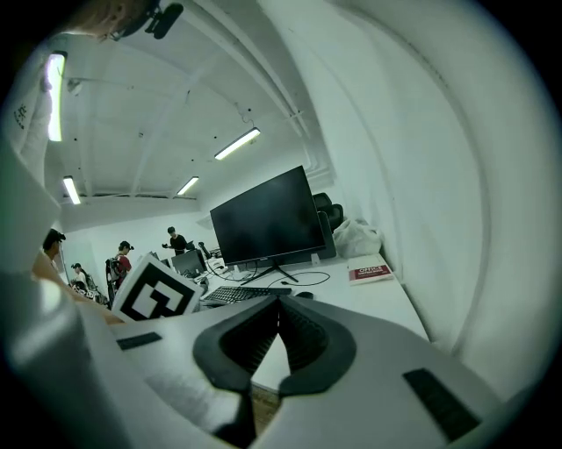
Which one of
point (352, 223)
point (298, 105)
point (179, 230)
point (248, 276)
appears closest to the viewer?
point (352, 223)

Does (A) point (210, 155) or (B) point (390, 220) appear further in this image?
(A) point (210, 155)

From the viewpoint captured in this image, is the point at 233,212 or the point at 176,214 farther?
the point at 176,214

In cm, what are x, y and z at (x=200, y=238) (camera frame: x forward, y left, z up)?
(402.7, 268.1, -41.0)

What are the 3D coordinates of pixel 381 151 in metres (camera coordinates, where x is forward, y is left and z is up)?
(0.276, -0.269, 0.202)

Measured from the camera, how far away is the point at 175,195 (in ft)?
11.875

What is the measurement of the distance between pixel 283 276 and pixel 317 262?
174mm

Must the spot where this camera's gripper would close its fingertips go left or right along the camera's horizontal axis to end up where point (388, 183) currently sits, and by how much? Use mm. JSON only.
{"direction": "right", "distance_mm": 309}

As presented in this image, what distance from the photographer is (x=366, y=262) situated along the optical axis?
0.439 metres

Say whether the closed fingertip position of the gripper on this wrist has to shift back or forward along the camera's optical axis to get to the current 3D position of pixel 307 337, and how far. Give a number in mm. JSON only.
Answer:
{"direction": "back", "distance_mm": 40}

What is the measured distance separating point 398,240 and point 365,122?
366 millimetres

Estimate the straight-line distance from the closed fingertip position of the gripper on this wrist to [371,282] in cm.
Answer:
37.0

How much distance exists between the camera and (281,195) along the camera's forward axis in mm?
547

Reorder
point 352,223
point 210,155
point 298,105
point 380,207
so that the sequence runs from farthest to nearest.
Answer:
point 210,155 > point 298,105 > point 352,223 > point 380,207

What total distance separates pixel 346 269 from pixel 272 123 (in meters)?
2.978

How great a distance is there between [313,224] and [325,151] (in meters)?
2.710

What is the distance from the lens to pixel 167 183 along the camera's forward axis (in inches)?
122.78

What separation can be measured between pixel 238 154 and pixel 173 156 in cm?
157.2

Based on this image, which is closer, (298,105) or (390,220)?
(390,220)

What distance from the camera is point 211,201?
387.2 centimetres

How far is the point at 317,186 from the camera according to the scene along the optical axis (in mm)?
2791

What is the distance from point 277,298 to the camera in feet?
0.316

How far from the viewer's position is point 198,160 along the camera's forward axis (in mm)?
2798

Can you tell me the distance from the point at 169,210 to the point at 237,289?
4526 mm

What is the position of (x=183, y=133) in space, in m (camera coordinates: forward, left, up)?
(1.854, 1.823, 1.752)

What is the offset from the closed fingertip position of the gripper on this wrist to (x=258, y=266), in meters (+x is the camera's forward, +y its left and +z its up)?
(0.657, 0.126, -0.182)

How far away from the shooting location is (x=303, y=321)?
0.071 metres
